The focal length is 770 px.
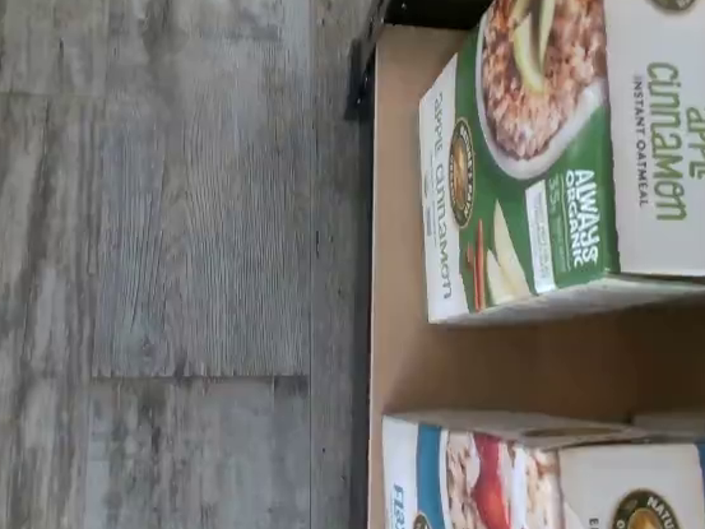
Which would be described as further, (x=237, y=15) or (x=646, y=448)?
(x=237, y=15)

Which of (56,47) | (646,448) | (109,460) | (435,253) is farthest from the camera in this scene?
(56,47)

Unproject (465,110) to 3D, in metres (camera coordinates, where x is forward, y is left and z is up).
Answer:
(0.338, -0.050, 0.068)

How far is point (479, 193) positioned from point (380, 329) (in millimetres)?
122

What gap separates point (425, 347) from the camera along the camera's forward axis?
1.361ft

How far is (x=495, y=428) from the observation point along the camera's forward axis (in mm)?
263

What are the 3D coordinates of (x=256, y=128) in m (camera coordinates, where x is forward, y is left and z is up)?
(0.506, 0.063, 0.089)

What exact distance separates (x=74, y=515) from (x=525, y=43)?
14.33 inches

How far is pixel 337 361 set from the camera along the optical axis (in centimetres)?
48.6

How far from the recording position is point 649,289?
0.241m

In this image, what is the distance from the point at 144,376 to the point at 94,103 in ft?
0.580

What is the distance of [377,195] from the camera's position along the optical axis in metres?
0.426

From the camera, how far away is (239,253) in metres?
0.490

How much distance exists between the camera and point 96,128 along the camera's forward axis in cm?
49.3

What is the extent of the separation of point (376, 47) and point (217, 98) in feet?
0.402

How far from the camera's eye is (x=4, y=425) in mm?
457

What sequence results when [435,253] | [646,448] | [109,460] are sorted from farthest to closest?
[109,460], [435,253], [646,448]

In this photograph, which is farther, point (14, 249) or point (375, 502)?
point (14, 249)

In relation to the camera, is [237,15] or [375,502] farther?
[237,15]

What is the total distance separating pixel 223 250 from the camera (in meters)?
0.489

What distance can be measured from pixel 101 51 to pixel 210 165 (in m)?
0.102

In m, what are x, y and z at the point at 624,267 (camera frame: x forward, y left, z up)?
(0.220, -0.078, -0.001)

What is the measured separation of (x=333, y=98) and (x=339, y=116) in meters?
0.013
